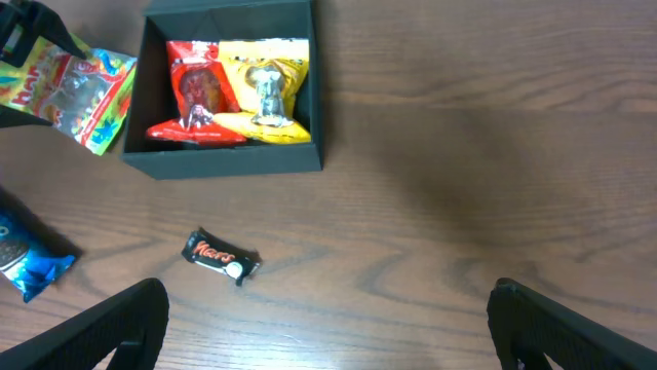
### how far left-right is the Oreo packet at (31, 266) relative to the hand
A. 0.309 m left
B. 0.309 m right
A. 0.309 m left

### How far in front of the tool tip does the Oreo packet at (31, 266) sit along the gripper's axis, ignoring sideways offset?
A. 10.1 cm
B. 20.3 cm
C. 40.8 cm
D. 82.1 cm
B. 20.3 cm

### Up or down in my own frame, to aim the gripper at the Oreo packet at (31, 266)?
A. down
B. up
A. down

